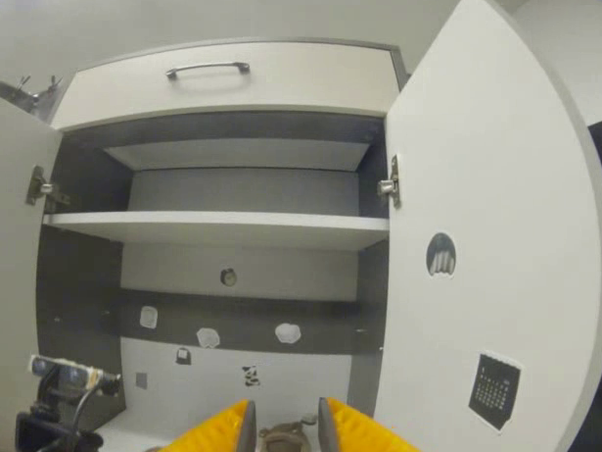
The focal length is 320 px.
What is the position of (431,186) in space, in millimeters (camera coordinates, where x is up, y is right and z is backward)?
(39, 106, -241)

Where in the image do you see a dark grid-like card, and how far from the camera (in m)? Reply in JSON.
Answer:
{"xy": [495, 389], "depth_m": 0.117}

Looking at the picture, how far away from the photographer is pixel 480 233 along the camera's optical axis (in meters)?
0.166

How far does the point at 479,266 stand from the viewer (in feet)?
0.535

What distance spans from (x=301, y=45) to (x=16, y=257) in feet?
1.649

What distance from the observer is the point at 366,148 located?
0.505 metres

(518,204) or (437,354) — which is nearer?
(518,204)

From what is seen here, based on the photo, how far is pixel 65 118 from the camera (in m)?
0.354

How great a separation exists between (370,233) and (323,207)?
25.5cm

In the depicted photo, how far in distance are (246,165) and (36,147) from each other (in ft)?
1.330

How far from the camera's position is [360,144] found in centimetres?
48.7

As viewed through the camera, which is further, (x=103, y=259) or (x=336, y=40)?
(x=103, y=259)

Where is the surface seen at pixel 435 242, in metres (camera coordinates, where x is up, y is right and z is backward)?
(-0.012, 0.105, -0.230)

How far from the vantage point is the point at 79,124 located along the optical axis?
35.7 centimetres

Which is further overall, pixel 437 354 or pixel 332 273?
pixel 332 273

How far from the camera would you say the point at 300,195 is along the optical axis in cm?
64.3

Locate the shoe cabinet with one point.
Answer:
(233, 230)

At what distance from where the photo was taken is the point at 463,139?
18.7cm

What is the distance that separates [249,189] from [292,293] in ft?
0.838
